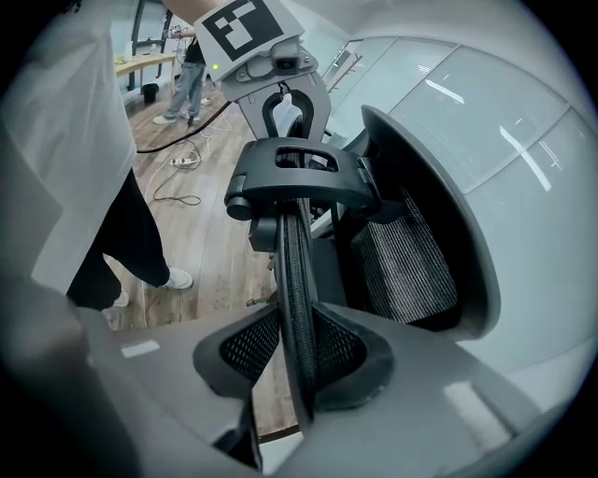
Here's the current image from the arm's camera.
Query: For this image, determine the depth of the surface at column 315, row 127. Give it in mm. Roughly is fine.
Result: That's 141 millimetres.
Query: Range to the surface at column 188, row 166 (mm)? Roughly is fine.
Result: 1082 millimetres or so.
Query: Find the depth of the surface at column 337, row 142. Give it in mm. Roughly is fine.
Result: The camera is 1356 millimetres from the surface at column 337, row 142.
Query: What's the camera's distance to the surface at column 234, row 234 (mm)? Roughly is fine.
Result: It's roughly 1085 millimetres from the lens.
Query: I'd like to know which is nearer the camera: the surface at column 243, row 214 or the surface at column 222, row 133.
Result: The surface at column 243, row 214 is closer.
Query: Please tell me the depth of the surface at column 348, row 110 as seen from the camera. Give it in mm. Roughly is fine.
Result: Depth: 1581 millimetres.
